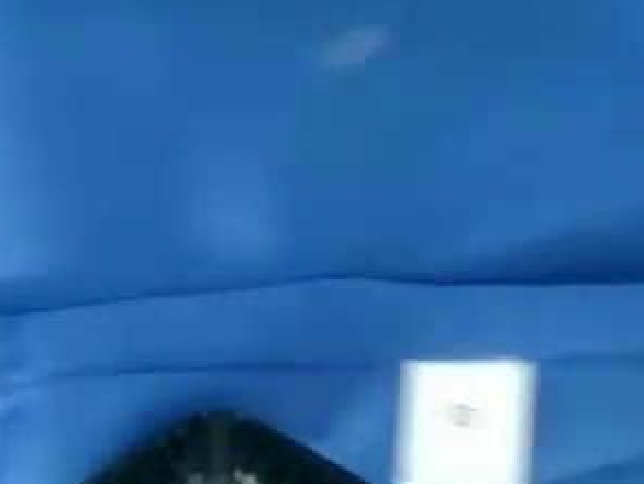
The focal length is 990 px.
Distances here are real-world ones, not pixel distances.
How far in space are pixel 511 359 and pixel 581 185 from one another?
2.4 centimetres

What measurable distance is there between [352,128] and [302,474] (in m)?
0.04

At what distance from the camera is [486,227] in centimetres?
12.4

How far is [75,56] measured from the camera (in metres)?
0.12

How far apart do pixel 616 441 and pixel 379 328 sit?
0.118ft

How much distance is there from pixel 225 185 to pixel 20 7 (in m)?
0.03

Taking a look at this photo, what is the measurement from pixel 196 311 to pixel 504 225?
40 millimetres

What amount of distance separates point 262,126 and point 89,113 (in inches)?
0.81

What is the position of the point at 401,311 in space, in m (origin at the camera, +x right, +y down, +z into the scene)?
(0.010, 0.009, 0.126)

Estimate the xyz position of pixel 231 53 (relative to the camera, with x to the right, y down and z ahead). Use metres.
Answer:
(-0.011, -0.022, 0.116)

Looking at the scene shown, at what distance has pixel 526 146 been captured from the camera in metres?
0.12

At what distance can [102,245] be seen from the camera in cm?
12.3

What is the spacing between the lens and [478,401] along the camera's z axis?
0.428ft

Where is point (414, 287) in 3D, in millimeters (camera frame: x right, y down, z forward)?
(12, 6, 126)

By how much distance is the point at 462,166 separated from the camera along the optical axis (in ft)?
0.40

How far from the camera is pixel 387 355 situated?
0.420ft

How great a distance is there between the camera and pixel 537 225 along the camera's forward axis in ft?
0.41

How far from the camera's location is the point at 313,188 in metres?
0.12
